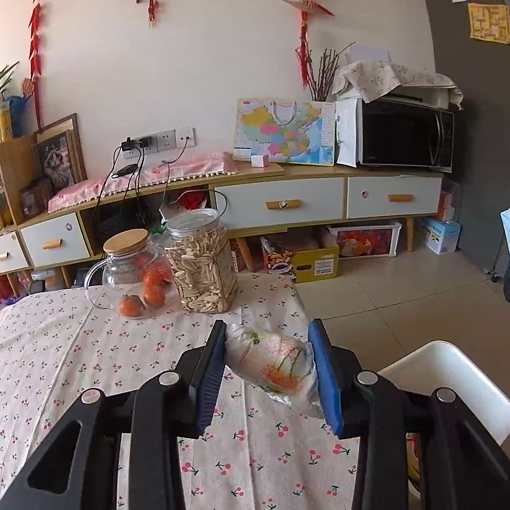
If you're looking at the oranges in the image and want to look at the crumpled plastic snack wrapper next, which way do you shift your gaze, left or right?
Right

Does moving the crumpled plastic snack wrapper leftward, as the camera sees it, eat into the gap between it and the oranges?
Yes

